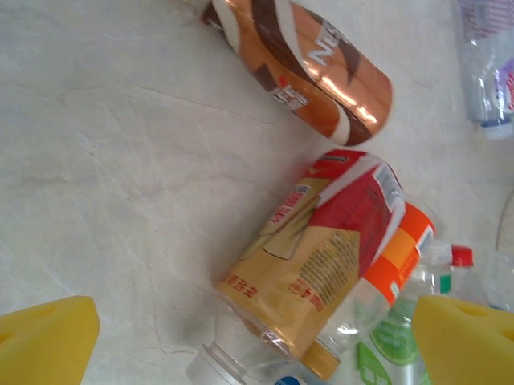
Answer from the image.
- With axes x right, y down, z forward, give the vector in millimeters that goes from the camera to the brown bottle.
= 29, -78, 183
